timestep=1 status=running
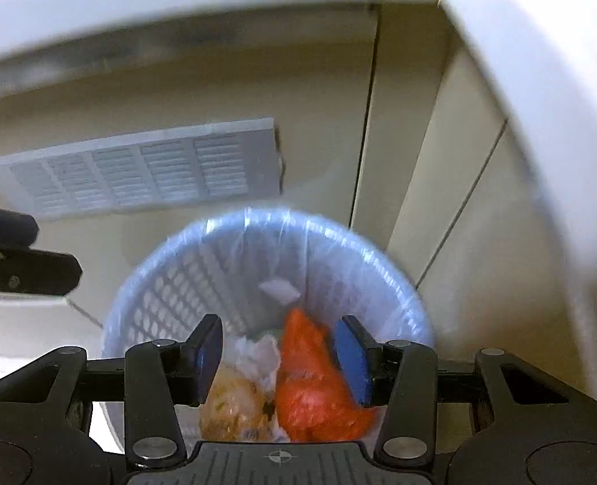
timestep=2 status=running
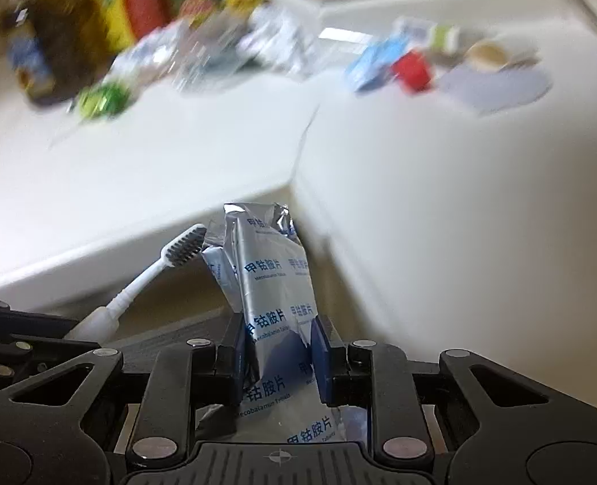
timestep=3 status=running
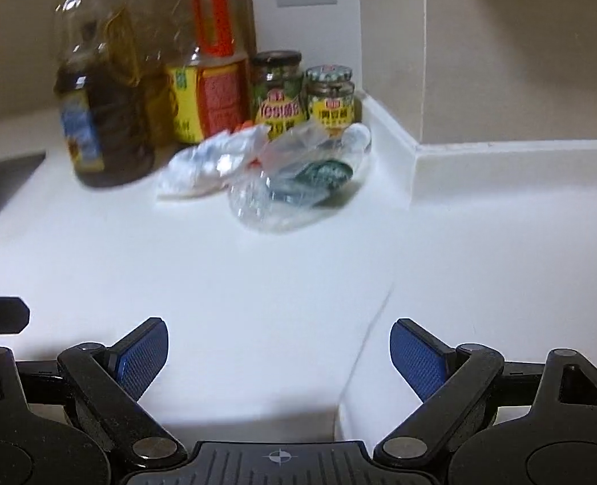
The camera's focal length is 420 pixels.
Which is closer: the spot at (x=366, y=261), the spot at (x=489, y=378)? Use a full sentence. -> Weighing the spot at (x=366, y=261) against the spot at (x=489, y=378) for camera distance, the nearer is the spot at (x=489, y=378).
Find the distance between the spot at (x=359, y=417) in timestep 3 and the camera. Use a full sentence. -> The spot at (x=359, y=417) in timestep 3 appears at a camera distance of 0.225 meters.
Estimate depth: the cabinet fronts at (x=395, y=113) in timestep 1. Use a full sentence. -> The camera's distance to the cabinet fronts at (x=395, y=113) in timestep 1 comes out to 0.260 meters.
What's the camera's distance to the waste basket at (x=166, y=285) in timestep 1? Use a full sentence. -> From where the picture was taken, the waste basket at (x=166, y=285) in timestep 1 is about 0.343 meters away.
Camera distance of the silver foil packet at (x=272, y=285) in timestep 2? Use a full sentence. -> The camera's distance to the silver foil packet at (x=272, y=285) in timestep 2 comes out to 0.144 meters.
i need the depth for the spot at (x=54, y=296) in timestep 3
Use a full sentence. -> The camera sees the spot at (x=54, y=296) in timestep 3 at a depth of 0.320 meters.
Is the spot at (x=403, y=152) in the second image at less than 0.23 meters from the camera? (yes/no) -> no
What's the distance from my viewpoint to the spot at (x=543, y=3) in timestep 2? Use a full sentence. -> Relative to the camera, the spot at (x=543, y=3) in timestep 2 sits at a depth of 0.504 meters.
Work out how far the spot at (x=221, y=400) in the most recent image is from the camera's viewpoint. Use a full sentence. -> The depth of the spot at (x=221, y=400) in the most recent image is 0.241 meters.
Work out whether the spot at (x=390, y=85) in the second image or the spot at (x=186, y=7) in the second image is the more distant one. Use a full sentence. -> Of the spot at (x=390, y=85) in the second image and the spot at (x=186, y=7) in the second image, the one farther from the camera is the spot at (x=186, y=7) in the second image.
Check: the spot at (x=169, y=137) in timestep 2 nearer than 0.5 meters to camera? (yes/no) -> yes
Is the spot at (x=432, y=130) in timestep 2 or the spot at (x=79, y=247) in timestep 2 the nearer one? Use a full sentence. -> Of the spot at (x=79, y=247) in timestep 2 and the spot at (x=432, y=130) in timestep 2, the one nearer the lens is the spot at (x=79, y=247) in timestep 2.
